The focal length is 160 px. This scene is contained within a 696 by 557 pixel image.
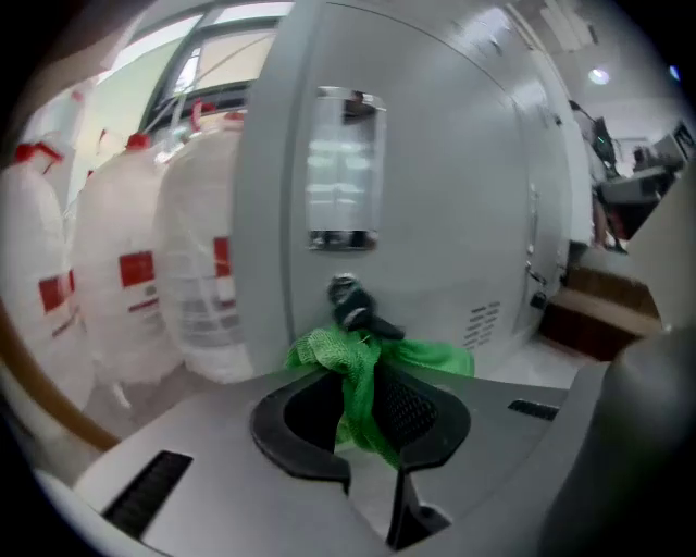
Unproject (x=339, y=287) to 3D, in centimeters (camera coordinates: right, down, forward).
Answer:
(-0.7, 0.6, 9.7)

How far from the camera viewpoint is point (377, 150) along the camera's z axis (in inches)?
3.37

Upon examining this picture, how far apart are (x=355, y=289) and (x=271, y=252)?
0.175 feet

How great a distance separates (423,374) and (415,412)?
0.018m

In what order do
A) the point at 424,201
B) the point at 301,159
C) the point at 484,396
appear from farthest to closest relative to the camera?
1. the point at 424,201
2. the point at 301,159
3. the point at 484,396

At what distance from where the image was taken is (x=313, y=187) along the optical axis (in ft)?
0.270

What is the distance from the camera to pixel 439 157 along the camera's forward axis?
0.098 metres

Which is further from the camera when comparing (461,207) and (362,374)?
(461,207)

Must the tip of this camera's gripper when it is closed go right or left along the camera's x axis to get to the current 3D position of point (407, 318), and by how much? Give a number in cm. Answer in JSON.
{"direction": "right", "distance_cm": 3.5}

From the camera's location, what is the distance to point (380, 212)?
0.096m

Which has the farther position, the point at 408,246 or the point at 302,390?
the point at 408,246

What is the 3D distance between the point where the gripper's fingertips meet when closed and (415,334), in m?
0.050

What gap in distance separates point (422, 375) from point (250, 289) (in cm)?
10.4

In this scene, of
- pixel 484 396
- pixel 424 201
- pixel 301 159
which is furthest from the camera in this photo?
pixel 424 201

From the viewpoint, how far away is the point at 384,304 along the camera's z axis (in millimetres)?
113

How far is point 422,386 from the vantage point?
0.201 feet

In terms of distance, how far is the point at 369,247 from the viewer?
99 mm

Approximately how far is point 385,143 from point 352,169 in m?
0.031

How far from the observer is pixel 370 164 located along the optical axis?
0.087 metres

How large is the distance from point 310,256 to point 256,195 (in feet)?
0.149

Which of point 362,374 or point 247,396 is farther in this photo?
point 362,374

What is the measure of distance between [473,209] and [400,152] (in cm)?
8.1

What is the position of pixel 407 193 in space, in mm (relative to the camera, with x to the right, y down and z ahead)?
(36, -56, 98)

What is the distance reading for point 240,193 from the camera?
73 millimetres

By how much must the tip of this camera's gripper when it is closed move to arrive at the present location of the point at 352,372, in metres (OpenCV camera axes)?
(-0.008, 0.000, -0.024)

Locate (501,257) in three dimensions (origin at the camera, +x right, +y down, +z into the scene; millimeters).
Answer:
(164, -23, 142)
